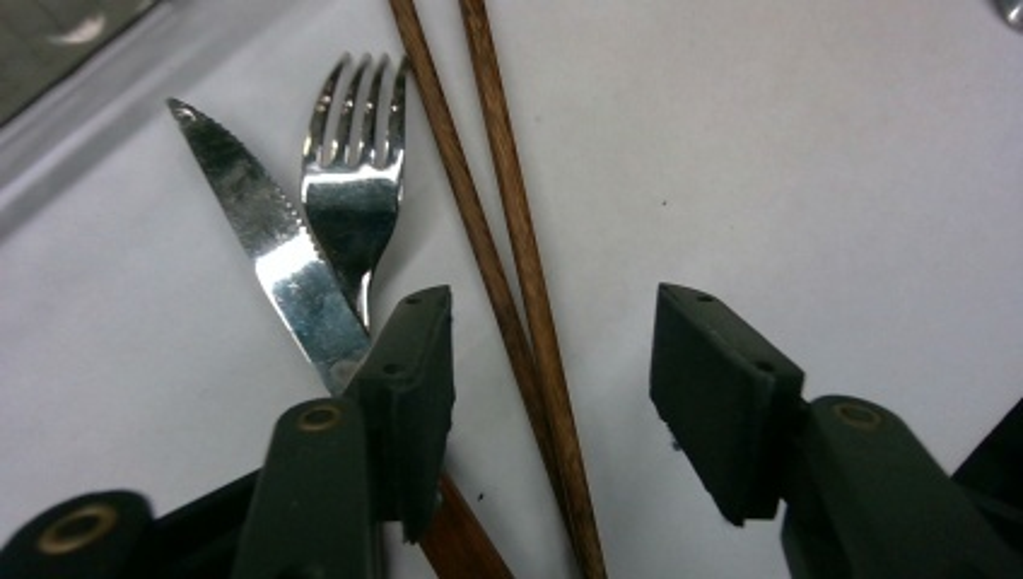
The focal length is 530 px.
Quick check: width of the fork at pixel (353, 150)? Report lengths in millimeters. 24 millimeters
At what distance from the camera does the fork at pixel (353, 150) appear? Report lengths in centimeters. I'd say 12.9 centimeters.
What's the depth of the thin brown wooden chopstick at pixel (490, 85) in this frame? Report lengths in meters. Roughly 0.144 meters from the viewpoint.
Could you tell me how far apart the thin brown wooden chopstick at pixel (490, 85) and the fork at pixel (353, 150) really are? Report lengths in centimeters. Roughly 4.2 centimeters in a straight line.
